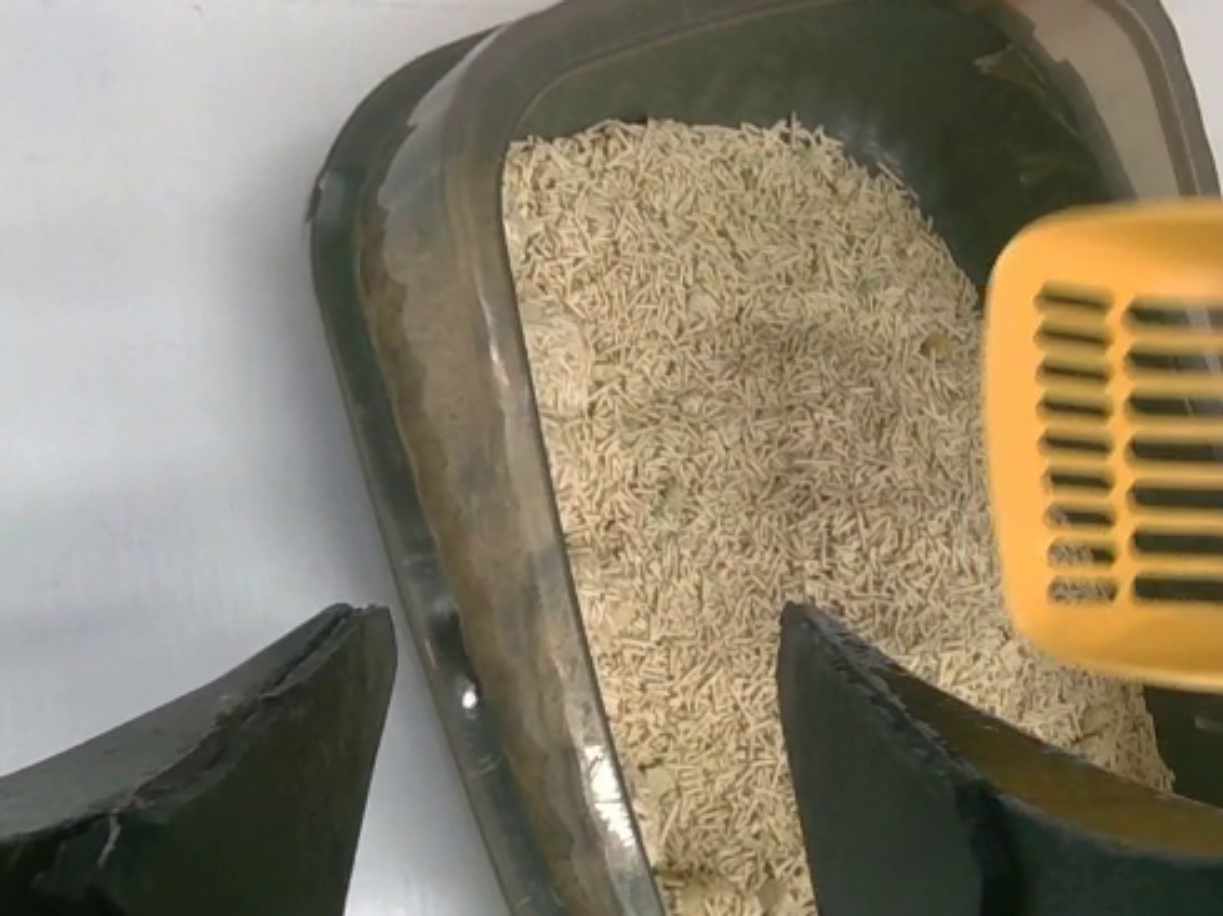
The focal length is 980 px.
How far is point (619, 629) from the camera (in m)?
0.30
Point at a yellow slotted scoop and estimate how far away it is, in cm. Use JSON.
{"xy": [1184, 346], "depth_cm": 22.8}
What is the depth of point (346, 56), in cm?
30.7
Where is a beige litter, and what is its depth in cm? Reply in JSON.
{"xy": [756, 326], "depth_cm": 32.7}
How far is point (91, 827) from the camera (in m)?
0.07
